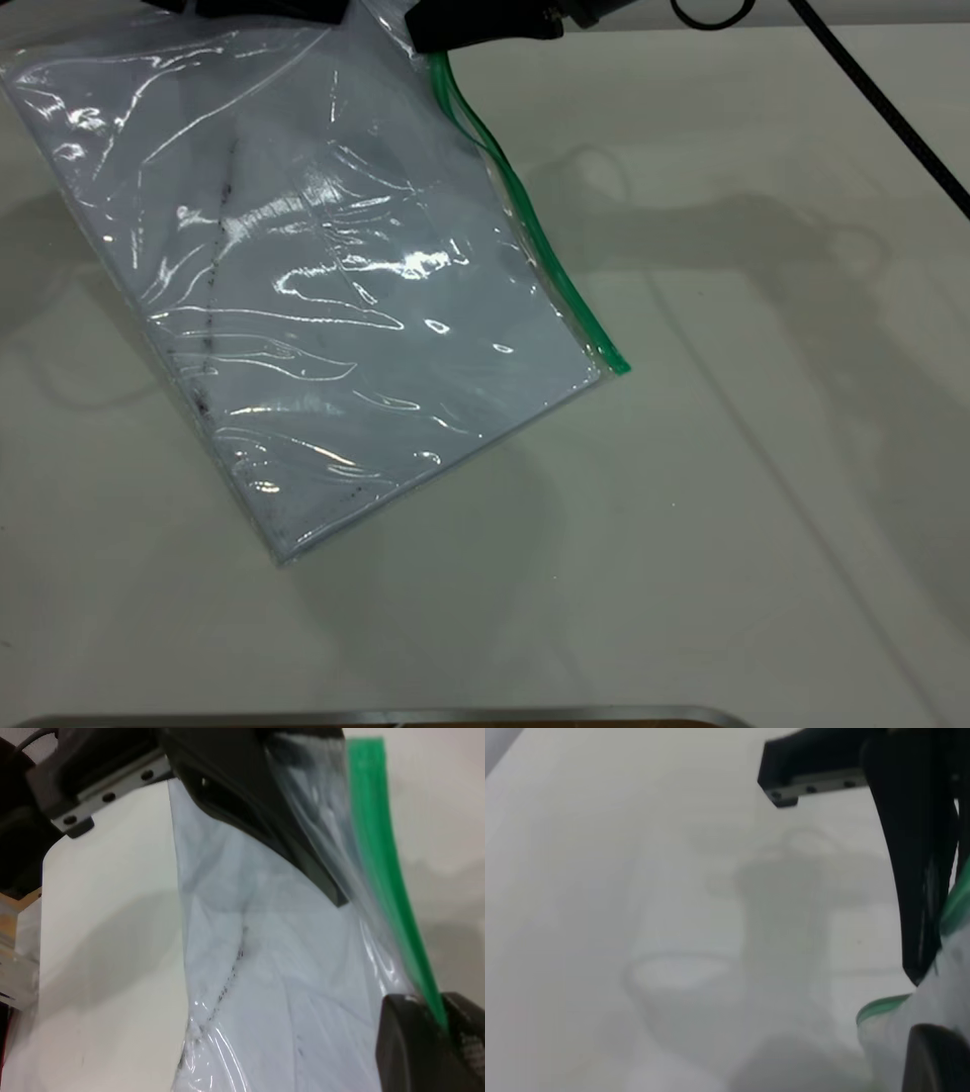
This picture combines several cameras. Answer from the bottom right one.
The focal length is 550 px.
### Please report the distance between the lens and point 687,1032. Use inches. A rough figure will do.
around 11 inches

### Find the depth of point 511,808. Use inches. A rough figure will do.
around 16 inches

### How far does the camera sit from point 832,864? Use inches. A rough figure will do.
around 14 inches

### Is it point 620,800 or point 632,927 that's closer to the camera?
point 632,927

### What is the direct line distance between point 772,943 and point 620,800? Use inches. A rough figure will do.
around 7 inches

### How far is point 772,943 from me, looking through this camera? Use inches. A rough figure will do.
around 13 inches

### Checking: how far is point 724,904 from my camera right now? Use inches. A rough figure will do.
around 13 inches

